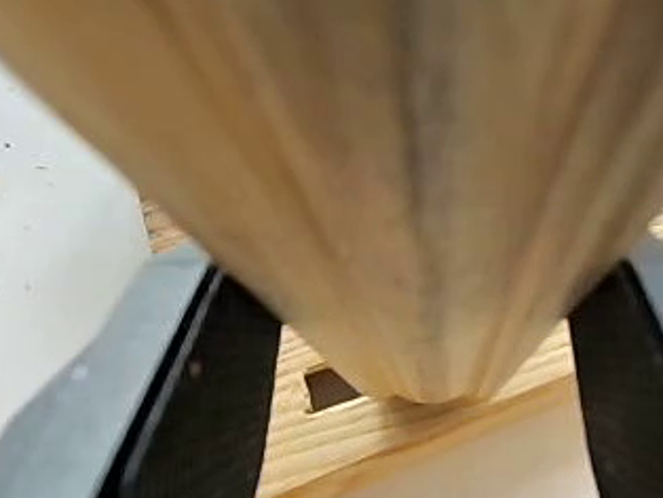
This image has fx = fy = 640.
When pixel column 488, row 467 and pixel column 326, row 104 are compared by distance to the camera, the closer is pixel column 326, row 104.
Pixel column 501, row 304 appears at a camera distance of 7.7 centimetres.
Depth comparison of pixel column 499, row 307 and pixel column 539, row 193: the farther is pixel column 499, row 307.
By my estimate, pixel column 583, row 119 is 4.8 centimetres from the camera.
In this image, the depth of pixel column 524, row 309 is roughly 7.9 centimetres.
Pixel column 501, row 304 and pixel column 488, row 467 sit about 14.0 centimetres from each other.
